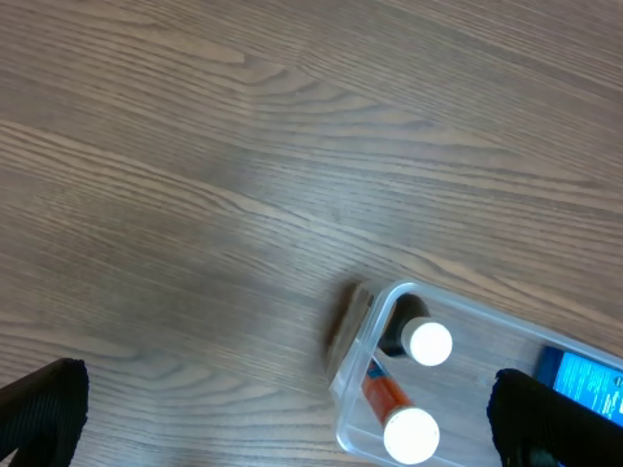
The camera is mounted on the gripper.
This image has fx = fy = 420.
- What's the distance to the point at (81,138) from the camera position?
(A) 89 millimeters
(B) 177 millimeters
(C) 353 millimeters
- (C) 353 millimeters
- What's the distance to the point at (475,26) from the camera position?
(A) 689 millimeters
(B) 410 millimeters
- (B) 410 millimeters
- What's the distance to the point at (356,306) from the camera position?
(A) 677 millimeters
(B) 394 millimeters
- (B) 394 millimeters
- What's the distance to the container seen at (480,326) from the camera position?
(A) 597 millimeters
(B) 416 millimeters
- (B) 416 millimeters
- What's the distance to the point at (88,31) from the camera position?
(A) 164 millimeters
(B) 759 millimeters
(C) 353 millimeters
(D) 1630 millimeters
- (C) 353 millimeters
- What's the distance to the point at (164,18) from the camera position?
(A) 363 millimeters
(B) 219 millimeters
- (A) 363 millimeters
